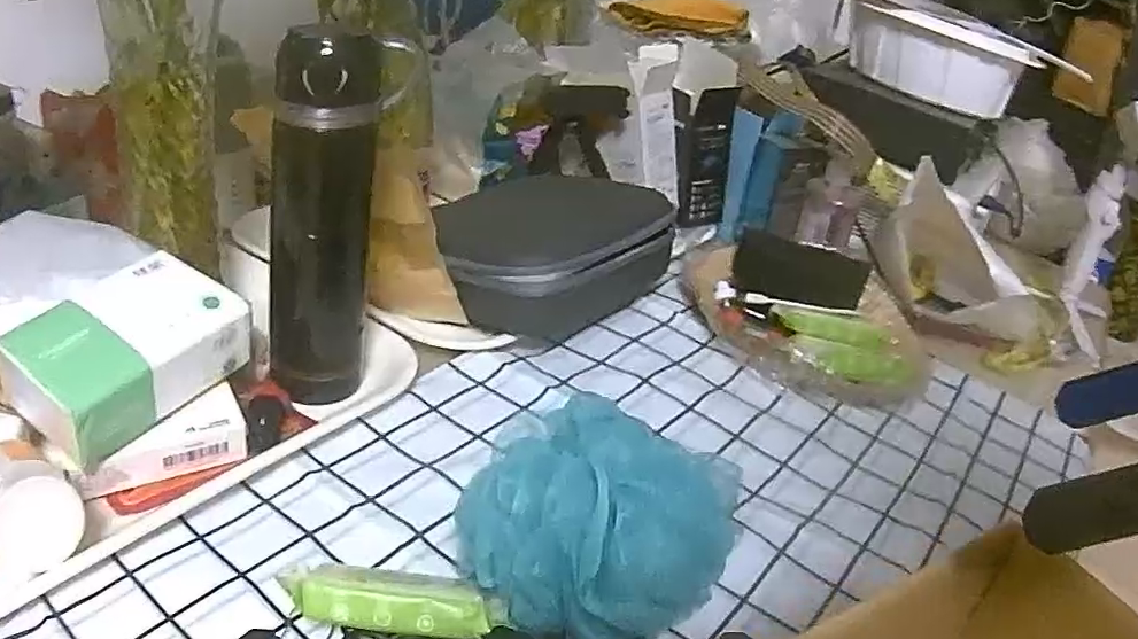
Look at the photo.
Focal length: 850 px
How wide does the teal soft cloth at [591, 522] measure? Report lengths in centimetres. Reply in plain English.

In reality, the teal soft cloth at [591, 522] is 12.2 cm wide.

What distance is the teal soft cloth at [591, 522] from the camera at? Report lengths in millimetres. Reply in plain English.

Measured from the camera, the teal soft cloth at [591, 522] is 374 mm away.

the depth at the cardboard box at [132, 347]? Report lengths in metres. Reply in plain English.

The camera is separated from the cardboard box at [132, 347] by 0.433 m.

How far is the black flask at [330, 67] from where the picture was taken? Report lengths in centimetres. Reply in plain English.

The estimated depth of the black flask at [330, 67] from the camera is 42.9 cm.

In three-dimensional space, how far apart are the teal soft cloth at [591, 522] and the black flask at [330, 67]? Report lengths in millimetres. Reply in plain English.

The teal soft cloth at [591, 522] and the black flask at [330, 67] sit about 282 mm from each other.

